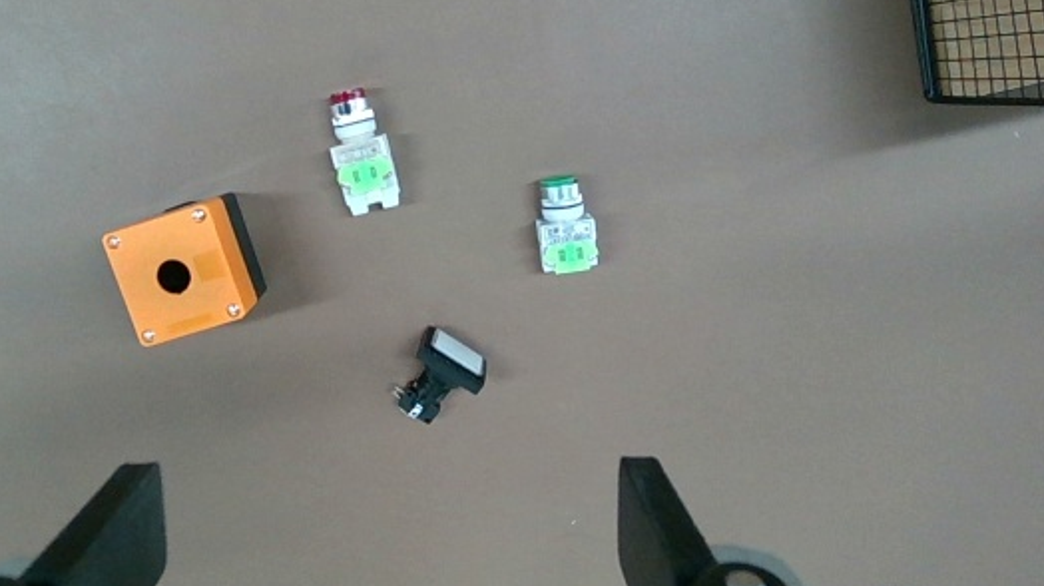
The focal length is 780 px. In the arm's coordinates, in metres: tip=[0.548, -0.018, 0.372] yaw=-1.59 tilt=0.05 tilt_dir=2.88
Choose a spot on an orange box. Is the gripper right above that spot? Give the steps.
Orange box: pixel (188, 272)
Going straight down, the gripper lands at: (436, 200)
Error right in the picture ≈ -0.158 m
Error up in the picture ≈ -0.034 m
Picture right, in the arm's axes = (cos(yaw), sin(yaw)) = (cos(-1.59), sin(-1.59)) = (-0.019, -1.000)
Picture up, in the arm's axes = (-sin(yaw), cos(yaw)) = (1.000, -0.019)
Move = error right × picture right + error up × picture up = -0.158 × (-0.019, -1.000) + (-0.034) × (1.000, -0.019) = (-0.031, 0.159) m
Target = tip + move = (0.548, -0.018) + (-0.031, 0.159) = (0.517, 0.141) m
Length of the move = √((-0.031)² + 0.159²) = 0.162 m
Lined up (within 0.02 m)? 0.162 ≥ 0.02, so no
